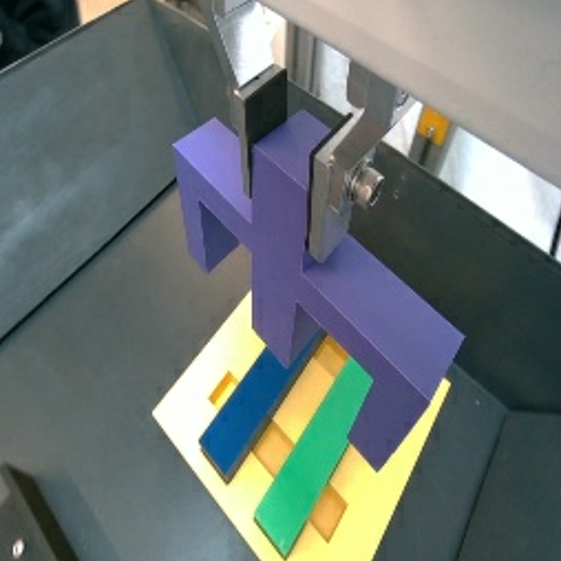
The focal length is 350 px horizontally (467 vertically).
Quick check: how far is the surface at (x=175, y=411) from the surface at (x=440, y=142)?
~38.6 centimetres.
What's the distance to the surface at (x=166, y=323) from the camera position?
~46.2 centimetres.
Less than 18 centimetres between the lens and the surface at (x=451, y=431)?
No.
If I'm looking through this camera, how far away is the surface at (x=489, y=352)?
~41.6 centimetres.
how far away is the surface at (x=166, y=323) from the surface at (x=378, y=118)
~41.0 centimetres.
